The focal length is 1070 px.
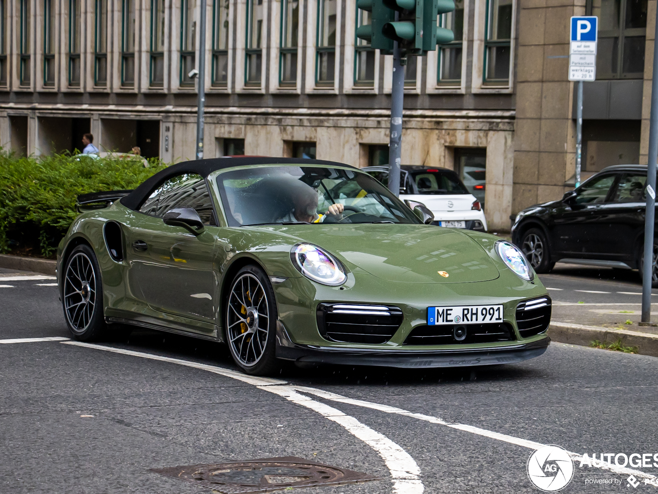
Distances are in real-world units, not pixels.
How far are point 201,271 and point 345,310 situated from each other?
1333 mm

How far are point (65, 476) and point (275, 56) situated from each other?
28580mm

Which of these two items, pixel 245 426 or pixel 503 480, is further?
pixel 245 426

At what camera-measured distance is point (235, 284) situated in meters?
6.76

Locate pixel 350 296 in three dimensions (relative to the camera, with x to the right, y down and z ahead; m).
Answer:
(0.13, 0.29, 6.23)

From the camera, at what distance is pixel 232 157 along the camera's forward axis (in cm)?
797

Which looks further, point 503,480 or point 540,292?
point 540,292

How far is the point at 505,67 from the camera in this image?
25.9m

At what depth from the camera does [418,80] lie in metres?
27.7

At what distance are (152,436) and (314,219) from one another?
261 centimetres

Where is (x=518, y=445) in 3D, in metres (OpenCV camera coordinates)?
(0.88, 0.92, 4.97)

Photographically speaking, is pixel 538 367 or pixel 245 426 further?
pixel 538 367

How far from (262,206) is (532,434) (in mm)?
2831

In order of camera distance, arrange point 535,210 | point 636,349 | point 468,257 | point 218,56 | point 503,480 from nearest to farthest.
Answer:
point 503,480 → point 468,257 → point 636,349 → point 535,210 → point 218,56

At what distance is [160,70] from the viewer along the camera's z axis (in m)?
36.7

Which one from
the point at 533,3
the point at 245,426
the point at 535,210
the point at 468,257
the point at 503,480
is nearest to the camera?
the point at 503,480

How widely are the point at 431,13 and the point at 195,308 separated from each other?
14.8ft

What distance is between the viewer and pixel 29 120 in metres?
42.7

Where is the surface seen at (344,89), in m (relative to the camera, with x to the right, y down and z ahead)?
(0.43, -4.38, 29.78)

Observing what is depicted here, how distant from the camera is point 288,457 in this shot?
4.70m

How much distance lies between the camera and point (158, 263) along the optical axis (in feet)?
24.9

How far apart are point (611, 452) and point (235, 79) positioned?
29539 millimetres

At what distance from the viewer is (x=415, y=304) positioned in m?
6.23
